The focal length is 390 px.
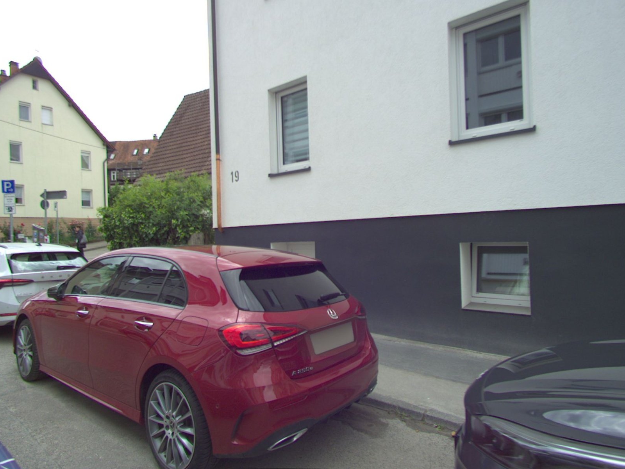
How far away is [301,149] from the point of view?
267 inches

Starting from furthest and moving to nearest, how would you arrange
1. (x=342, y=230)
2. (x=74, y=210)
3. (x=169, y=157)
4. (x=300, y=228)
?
(x=74, y=210) → (x=169, y=157) → (x=300, y=228) → (x=342, y=230)

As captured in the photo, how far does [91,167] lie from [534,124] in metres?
33.8

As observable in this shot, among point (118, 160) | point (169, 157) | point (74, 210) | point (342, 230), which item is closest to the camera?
point (342, 230)

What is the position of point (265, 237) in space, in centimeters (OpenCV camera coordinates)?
(-81, 5, 665)

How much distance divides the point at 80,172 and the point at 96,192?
198 centimetres

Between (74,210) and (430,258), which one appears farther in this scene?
(74,210)

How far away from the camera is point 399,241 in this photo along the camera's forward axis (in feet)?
17.1

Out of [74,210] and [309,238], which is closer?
[309,238]

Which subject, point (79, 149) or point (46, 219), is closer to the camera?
point (46, 219)

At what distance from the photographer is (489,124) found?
4.76m

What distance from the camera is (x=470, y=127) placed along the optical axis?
4.96 metres

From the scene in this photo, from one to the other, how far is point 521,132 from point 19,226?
29.5 m

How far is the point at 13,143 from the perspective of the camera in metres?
26.4

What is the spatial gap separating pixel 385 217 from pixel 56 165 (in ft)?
104

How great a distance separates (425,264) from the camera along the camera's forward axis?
16.5 feet

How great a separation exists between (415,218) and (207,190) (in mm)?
5659

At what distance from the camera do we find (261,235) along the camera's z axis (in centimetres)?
672

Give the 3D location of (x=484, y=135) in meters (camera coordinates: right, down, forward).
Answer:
(1.96, -1.10, 4.61)

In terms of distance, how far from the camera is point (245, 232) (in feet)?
22.9

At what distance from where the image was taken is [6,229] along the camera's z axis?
85.4 ft

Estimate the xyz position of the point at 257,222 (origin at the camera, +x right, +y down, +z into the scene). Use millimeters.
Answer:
(-960, -205, 6754)

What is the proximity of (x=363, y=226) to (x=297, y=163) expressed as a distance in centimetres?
168
